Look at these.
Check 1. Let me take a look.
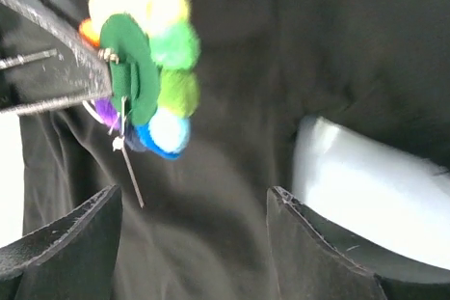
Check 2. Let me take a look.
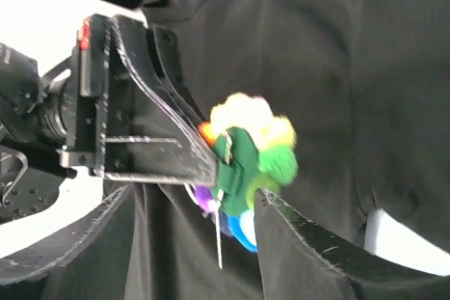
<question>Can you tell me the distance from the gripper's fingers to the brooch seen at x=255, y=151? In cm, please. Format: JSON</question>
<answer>{"value_cm": 3.1}</answer>
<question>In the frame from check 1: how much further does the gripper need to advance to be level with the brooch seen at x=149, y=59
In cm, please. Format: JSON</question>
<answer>{"value_cm": 3.1}</answer>
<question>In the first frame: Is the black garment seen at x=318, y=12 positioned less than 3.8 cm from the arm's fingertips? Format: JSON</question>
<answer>{"value": false}</answer>
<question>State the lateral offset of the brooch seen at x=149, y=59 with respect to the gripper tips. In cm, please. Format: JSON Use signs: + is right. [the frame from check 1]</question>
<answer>{"right_cm": -1.6}</answer>
